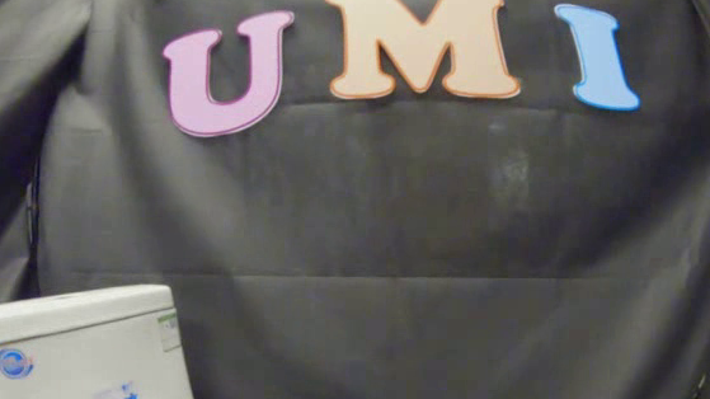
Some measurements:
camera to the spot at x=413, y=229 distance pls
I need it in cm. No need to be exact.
73
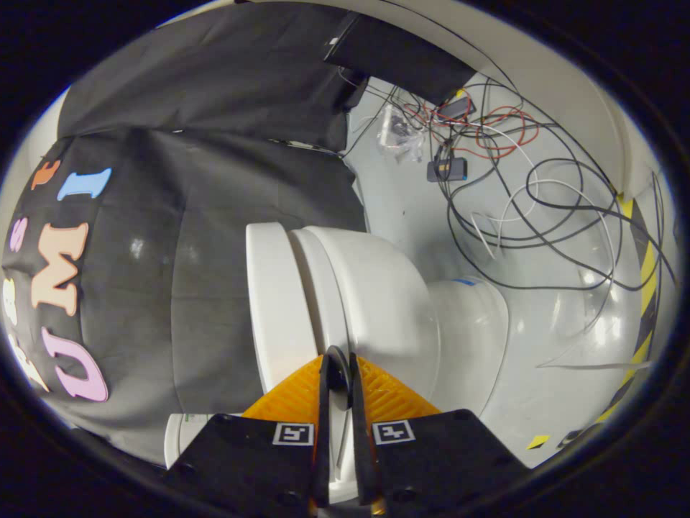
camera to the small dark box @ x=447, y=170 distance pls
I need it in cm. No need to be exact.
49
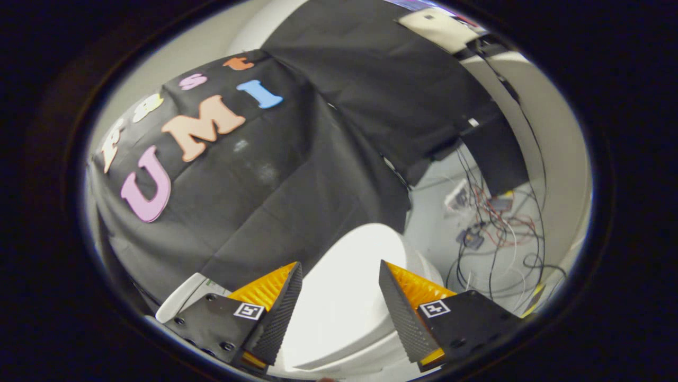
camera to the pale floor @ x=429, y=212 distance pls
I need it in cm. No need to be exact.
88
